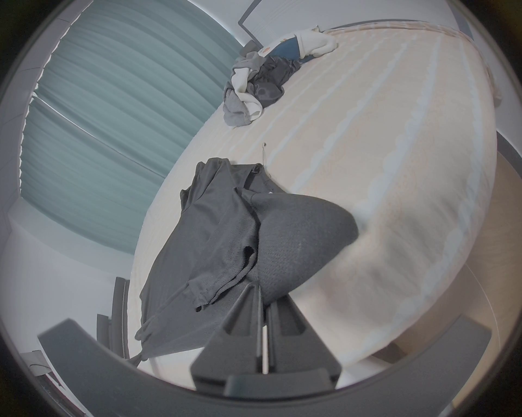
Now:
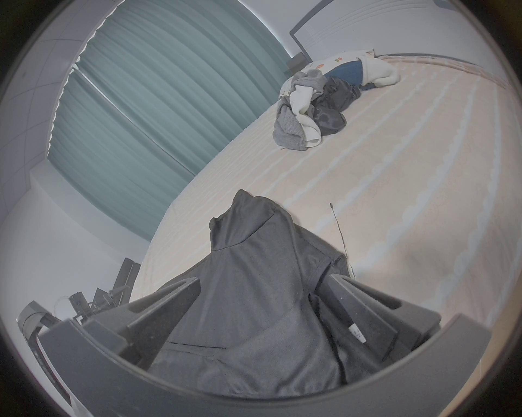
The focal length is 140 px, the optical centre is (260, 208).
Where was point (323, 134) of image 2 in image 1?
[264, 106]
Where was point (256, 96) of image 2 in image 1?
[213, 88]
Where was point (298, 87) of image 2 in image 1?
[236, 70]
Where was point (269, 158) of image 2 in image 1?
[223, 139]
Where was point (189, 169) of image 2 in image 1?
[158, 173]
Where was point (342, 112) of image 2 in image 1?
[282, 85]
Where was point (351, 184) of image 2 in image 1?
[282, 135]
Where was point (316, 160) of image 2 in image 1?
[257, 128]
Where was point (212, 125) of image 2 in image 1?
[174, 124]
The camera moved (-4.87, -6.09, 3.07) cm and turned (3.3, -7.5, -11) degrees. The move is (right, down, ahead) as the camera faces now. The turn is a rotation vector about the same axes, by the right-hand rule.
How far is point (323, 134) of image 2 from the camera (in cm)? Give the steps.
Match in image 1: (264, 106)
Lens distortion: too large to triangulate
Depth by eye ~ 29.9 cm
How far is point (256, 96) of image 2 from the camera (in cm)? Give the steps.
Match in image 1: (213, 88)
Lens distortion: too large to triangulate
Depth by eye ~ 119.3 cm
